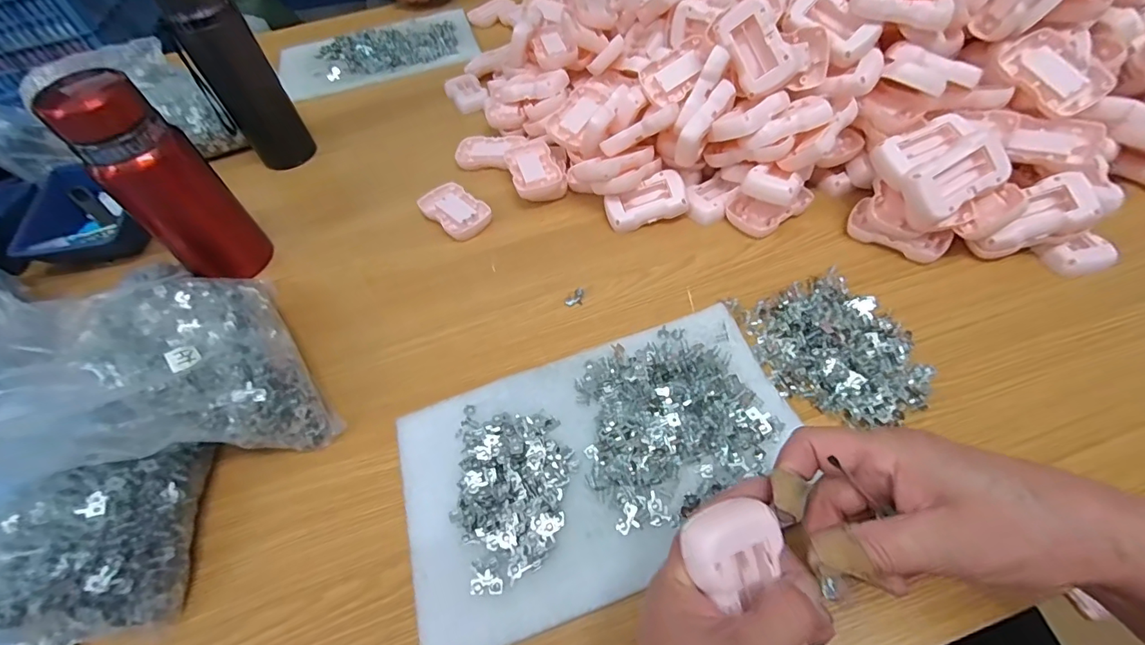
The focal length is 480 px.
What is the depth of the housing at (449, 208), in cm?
56.3
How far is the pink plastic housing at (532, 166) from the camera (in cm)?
58.3
